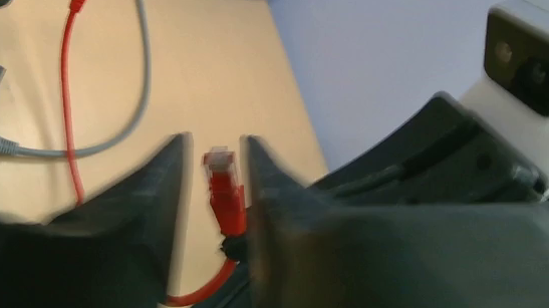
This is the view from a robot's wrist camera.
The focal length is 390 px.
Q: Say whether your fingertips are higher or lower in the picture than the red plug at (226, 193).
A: In the picture, the fingertips appear higher than the red plug at (226, 193).
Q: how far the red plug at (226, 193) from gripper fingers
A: I estimate 20 millimetres.
